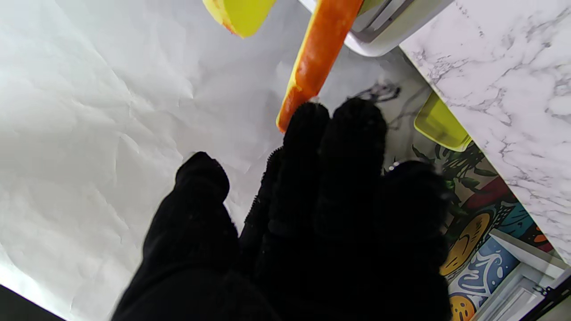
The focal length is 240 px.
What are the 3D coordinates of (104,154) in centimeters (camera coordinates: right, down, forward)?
(-46.7, -4.2, 64.5)

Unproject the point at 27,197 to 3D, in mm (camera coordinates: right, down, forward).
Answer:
(-622, 66, 590)

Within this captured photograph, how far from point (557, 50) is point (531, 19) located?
41 millimetres

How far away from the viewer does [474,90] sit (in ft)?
1.206

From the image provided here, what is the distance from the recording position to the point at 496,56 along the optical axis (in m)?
0.294

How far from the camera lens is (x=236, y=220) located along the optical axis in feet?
2.221

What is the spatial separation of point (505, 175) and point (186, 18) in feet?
2.596

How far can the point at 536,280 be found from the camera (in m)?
0.847

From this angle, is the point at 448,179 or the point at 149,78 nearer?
the point at 149,78

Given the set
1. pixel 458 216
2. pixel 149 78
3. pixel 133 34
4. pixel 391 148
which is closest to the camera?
pixel 133 34

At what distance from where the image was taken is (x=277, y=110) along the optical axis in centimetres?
73.5

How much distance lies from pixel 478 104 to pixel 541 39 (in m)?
0.155

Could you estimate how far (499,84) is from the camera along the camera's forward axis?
1.058 ft

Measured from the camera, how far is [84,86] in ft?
2.020

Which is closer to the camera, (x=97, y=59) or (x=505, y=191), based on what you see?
(x=97, y=59)

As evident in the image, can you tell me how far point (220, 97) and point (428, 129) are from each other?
0.641m

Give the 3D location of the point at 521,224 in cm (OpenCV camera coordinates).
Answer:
(84.8, 19.1, 84.2)

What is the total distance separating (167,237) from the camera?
3.30 inches

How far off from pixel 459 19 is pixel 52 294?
3.212ft

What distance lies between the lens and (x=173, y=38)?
611mm

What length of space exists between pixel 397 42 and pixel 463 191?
2.898 feet

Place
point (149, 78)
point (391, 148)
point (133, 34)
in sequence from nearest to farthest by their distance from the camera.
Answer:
point (133, 34)
point (149, 78)
point (391, 148)

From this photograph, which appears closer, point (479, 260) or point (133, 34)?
point (133, 34)
